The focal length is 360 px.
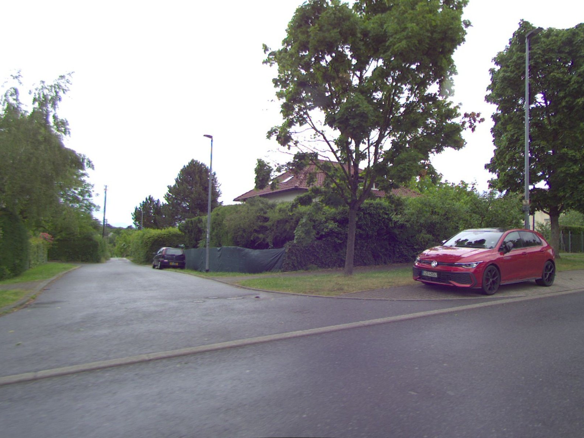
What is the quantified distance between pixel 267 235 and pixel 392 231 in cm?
603

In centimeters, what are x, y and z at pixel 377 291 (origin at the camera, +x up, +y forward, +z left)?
(-158, 803, -192)

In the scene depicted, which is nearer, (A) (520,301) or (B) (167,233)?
(A) (520,301)

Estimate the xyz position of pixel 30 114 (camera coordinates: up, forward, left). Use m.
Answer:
(3.70, 13.48, 9.66)

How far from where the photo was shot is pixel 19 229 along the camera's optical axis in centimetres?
1760

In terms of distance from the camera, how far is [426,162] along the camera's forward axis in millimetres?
9707

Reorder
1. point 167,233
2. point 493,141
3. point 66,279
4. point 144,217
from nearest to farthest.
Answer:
point 66,279
point 493,141
point 167,233
point 144,217

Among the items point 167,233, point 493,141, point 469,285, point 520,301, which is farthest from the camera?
point 167,233

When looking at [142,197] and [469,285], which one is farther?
[142,197]

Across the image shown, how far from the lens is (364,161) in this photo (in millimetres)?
11014

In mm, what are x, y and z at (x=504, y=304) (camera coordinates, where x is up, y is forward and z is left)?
(-1565, 6753, -4037)

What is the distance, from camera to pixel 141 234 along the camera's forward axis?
3580 centimetres

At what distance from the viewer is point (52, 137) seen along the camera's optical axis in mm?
14568

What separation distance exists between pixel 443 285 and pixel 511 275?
1640 millimetres

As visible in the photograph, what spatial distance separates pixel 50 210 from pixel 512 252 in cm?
1637

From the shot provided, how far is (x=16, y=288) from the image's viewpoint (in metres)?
8.62

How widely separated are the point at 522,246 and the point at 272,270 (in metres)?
8.58

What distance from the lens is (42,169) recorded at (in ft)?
52.1

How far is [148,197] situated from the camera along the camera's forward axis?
56894mm

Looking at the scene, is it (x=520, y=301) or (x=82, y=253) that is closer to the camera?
(x=520, y=301)

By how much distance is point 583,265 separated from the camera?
43.7 ft

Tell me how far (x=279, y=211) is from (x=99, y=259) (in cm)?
2905

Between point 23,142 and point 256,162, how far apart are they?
373 inches
